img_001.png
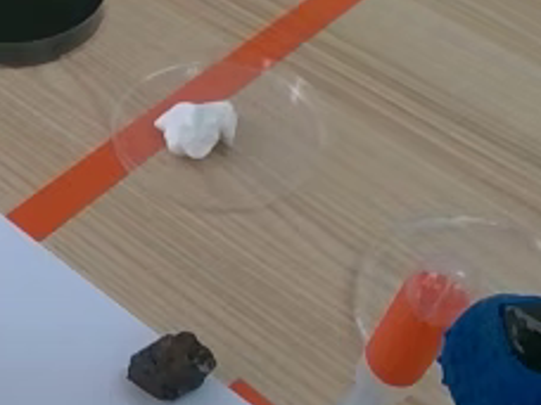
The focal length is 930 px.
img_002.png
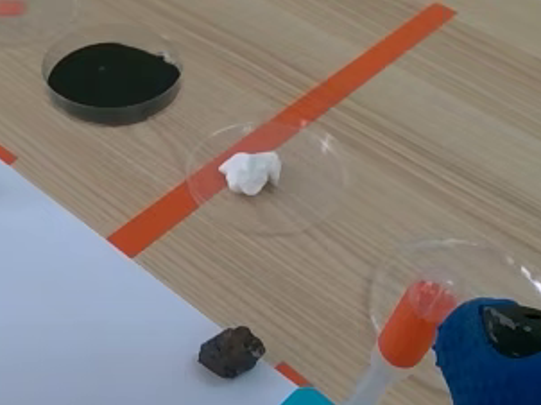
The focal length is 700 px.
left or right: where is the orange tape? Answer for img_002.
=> left
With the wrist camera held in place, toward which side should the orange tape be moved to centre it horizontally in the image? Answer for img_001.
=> right
